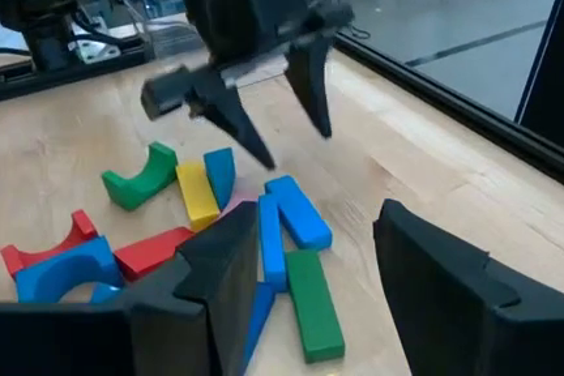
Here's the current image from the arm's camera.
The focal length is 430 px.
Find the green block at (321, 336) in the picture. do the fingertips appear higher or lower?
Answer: higher
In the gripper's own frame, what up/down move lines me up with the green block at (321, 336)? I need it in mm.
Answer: down by 139
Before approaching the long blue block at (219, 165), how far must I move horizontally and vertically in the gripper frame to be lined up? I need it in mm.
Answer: left by 65, down by 90
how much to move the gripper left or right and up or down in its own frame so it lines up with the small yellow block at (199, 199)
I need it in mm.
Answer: left by 80, down by 111
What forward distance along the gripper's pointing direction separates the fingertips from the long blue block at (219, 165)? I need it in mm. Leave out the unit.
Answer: 238
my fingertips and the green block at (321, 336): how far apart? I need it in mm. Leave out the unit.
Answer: 170
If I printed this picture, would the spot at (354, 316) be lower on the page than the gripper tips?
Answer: yes
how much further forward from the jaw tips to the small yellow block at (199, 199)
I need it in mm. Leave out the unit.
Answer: 215
